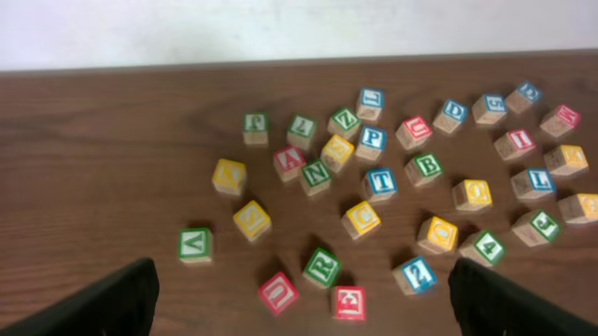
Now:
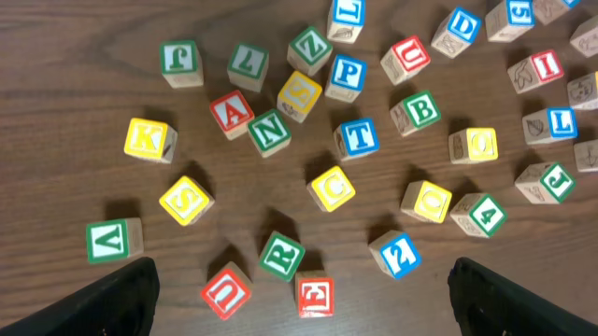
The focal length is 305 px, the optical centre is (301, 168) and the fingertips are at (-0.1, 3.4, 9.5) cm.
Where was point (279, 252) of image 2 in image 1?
[321, 262]
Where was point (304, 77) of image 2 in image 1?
[341, 138]
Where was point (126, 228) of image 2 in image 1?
[207, 234]
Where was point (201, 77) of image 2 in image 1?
[267, 138]
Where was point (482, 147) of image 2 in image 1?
[478, 193]
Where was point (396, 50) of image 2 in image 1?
[406, 124]
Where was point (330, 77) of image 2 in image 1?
[359, 140]
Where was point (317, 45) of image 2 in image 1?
[350, 118]
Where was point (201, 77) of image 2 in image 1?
[267, 137]
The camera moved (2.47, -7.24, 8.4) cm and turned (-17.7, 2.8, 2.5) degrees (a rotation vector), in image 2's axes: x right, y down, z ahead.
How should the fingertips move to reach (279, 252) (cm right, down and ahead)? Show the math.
Same point in image 1: (321, 262)
Lens distortion: small
Corrected for the turn = (321, 262) rotated by (17.7, -2.8, -2.5) degrees = (307, 164)
Shift in y = 164 - 252 = -88 px
Pixels from centre = 164 - 168 = -4 px
Depth = (focal length * move down - pixels from centre * move ahead) / shift = (305 * (-7.24) - (-4) * 8.4) / (-88) = (-2208.2 - (-33.6)) / (-88) = -2174.6 / (-88) = 24.7 cm
Right of the camera = (x - centre x) * depth / focal length = (279 - 301) * 24.7 / 305 = -1.8 cm
Down from the camera = (y - centre y) * depth / focal length = (252 - 168) * 24.7 / 305 = 6.8 cm
From the fingertips = (right, down, depth) - fingertips = (-1.8, 6.8, 24.7) - (-0.1, 3.4, 9.5) = (-1.7, 3.4, 15.2) cm
If I closed now, would that point be between the fingertips? no
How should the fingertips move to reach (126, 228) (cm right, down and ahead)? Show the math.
Same point in image 1: (207, 234)
Lens distortion: small
Corrected for the turn = (207, 234) rotated by (17.7, -2.8, -2.5) degrees = (193, 143)
Shift in y = 143 - 228 = -85 px
Pixels from centre = 143 - 168 = -25 px
Depth = (focal length * move down - pixels from centre * move ahead) / shift = (305 * (-7.24) - (-25) * 8.4) / (-85) = (-2208.2 - (-210)) / (-85) = -1998.2 / (-85) = 23.5 cm
Right of the camera = (x - centre x) * depth / focal length = (126 - 301) * 23.5 / 305 = -13.5 cm
Down from the camera = (y - centre y) * depth / focal length = (228 - 168) * 23.5 / 305 = 4.6 cm
From the fingertips = (right, down, depth) - fingertips = (-13.5, 4.6, 23.5) - (-0.1, 3.4, 9.5) = (-13.4, 1.2, 14.0) cm
If I closed now, would that point be between the fingertips? no
